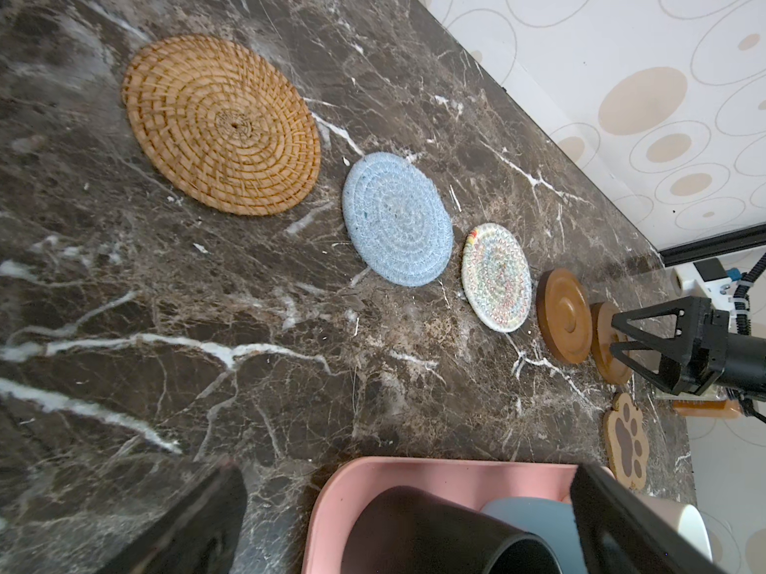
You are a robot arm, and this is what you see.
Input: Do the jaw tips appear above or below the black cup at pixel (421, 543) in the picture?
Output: above
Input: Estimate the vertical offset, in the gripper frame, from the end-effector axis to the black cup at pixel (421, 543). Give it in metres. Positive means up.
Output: -0.090
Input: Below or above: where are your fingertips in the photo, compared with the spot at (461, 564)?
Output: above
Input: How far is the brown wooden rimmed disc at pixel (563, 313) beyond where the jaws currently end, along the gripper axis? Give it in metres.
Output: 0.288
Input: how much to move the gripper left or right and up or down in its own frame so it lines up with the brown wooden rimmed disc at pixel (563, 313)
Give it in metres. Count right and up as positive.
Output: [0.191, -0.110]
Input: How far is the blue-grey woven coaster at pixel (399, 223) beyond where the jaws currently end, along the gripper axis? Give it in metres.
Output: 0.201
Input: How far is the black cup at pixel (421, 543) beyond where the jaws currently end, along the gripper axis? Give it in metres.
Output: 0.035
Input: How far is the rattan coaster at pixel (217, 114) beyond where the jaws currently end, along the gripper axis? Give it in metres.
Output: 0.161
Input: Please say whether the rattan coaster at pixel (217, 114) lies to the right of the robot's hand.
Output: nope
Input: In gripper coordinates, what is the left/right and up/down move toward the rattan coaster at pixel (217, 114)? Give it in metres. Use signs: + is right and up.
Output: [-0.111, 0.090]
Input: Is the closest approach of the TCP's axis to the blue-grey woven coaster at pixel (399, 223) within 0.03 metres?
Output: yep
